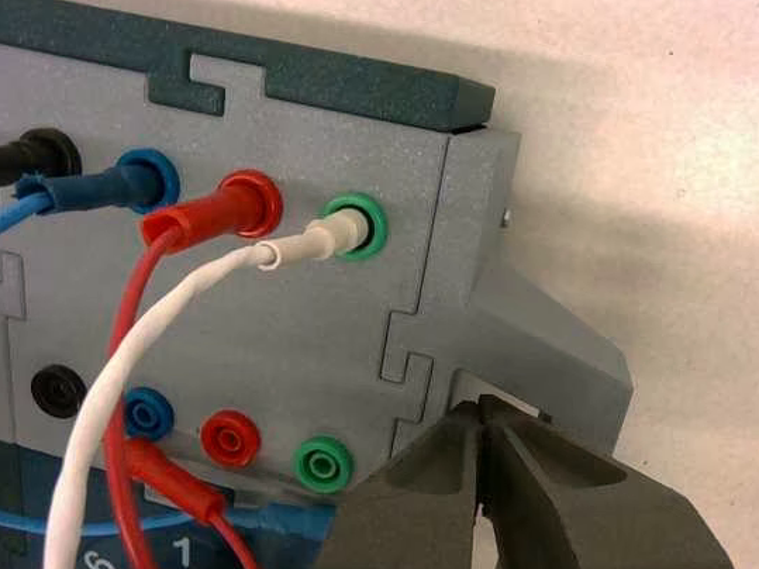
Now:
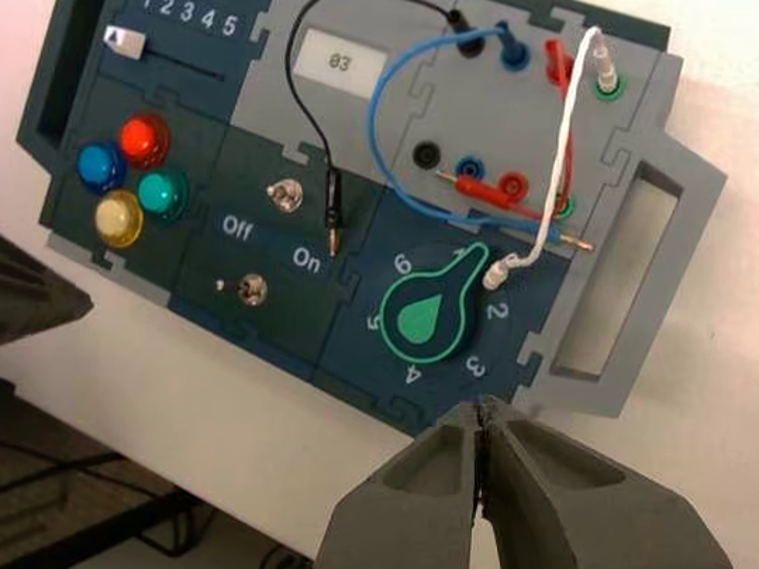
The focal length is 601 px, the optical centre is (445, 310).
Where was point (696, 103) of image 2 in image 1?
[564, 103]
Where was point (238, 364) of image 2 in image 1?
hidden
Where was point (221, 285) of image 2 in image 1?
out of view
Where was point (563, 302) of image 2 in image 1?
out of view
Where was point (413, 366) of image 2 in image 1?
out of view
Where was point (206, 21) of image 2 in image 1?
out of view
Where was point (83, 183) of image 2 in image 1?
out of view
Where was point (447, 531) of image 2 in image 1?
on the gripper
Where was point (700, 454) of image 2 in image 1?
out of view
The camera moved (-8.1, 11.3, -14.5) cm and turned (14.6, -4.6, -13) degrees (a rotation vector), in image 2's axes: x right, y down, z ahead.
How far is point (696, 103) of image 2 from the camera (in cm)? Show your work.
Match in image 1: (564, 103)
Lens distortion: small
Without the rotation = (564, 103) rotated by (-14.6, 4.6, 13) degrees = (634, 296)
Disparity in y = 296 − 103 = 193 px
Pixels from centre = 296 − 310 = -14 px
Depth = (focal length × move down − pixels from centre × move ahead) ÷ disparity = (601 × 11.3 − (-14) × (-14.5)) ÷ 193 = (6791.3 − 203) ÷ 193 = 6588.3 ÷ 193 = 34.1 cm
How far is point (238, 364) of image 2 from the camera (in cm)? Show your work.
Match in image 1: hidden, so can't triangulate
Estimated depth ≈ 43.0 cm
